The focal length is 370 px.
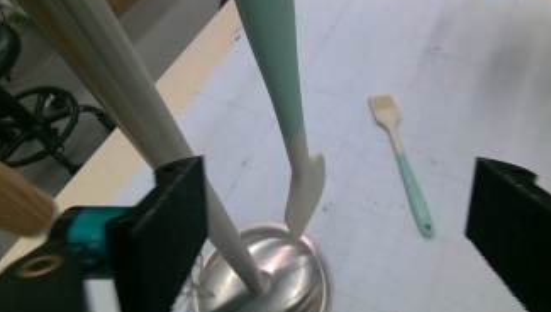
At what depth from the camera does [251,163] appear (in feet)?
1.53

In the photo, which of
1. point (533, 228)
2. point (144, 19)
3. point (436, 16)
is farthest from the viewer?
point (144, 19)

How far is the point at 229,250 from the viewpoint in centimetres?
26.2

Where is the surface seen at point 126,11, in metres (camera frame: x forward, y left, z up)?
(1.738, 0.678, 0.663)

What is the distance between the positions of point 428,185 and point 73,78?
1.53 metres

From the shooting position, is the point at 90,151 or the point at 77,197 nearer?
the point at 77,197

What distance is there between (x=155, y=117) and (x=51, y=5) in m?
0.05

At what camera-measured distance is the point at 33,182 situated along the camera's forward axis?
1289mm

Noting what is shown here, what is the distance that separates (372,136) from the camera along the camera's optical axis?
0.47 m

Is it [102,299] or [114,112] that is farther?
[102,299]

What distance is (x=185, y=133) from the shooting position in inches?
20.02

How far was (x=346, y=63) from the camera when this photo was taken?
53.9cm

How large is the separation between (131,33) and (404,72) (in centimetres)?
145.5

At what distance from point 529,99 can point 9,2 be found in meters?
2.17

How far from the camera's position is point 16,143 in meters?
1.26

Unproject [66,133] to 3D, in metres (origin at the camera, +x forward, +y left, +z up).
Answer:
(1.218, 0.661, 0.073)

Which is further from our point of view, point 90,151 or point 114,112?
point 90,151

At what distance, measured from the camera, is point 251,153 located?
47.6 centimetres

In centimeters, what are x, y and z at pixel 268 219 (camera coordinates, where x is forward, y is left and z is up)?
(42.3, 0.7, -7.3)

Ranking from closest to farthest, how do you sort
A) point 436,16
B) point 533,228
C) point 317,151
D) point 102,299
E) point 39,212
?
point 533,228 → point 39,212 → point 102,299 → point 317,151 → point 436,16

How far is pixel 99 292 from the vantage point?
40.5 cm

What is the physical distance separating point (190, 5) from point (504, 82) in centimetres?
152.1

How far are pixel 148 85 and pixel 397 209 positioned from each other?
0.34 metres
